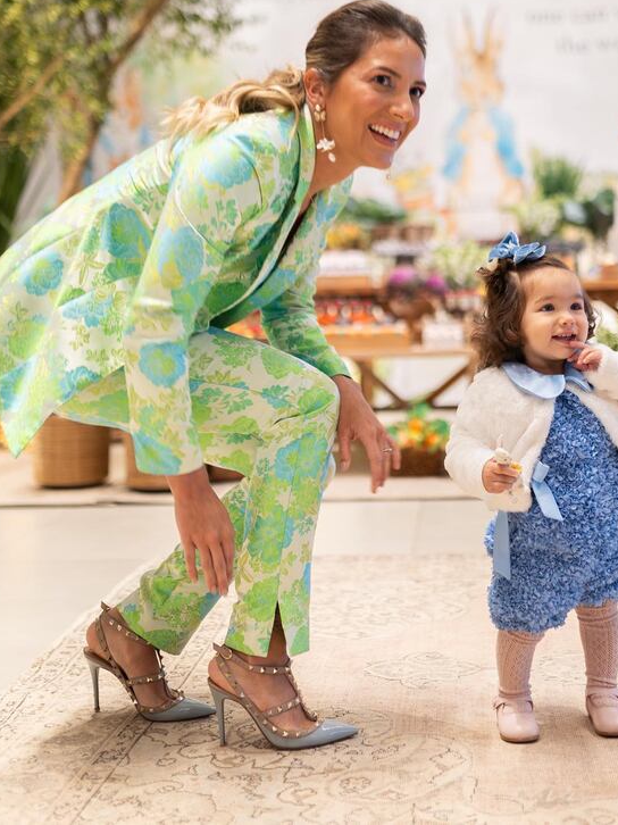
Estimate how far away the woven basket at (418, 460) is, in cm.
591.0
